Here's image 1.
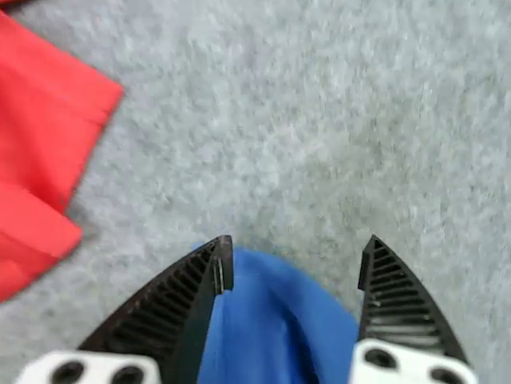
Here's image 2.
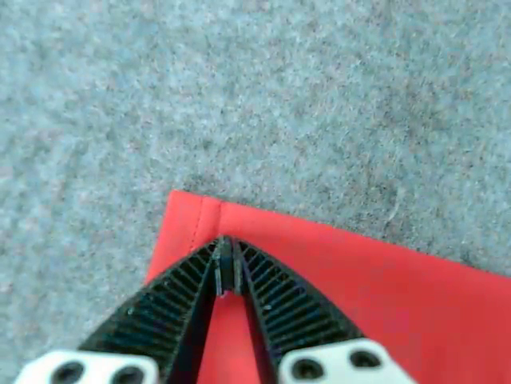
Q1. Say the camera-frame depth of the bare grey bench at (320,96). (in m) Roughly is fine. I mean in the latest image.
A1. 0.14

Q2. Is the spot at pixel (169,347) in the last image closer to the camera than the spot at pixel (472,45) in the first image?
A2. Yes

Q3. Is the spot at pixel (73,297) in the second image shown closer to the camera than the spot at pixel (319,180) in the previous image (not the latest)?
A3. Yes

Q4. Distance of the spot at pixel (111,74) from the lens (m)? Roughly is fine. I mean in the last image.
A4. 0.13

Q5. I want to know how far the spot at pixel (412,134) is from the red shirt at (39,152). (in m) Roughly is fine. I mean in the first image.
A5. 0.17

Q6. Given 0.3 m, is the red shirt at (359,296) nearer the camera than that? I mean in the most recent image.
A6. Yes

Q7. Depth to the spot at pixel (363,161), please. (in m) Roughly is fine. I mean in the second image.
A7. 0.14

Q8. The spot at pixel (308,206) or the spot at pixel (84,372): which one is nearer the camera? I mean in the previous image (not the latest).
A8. spot at pixel (84,372)

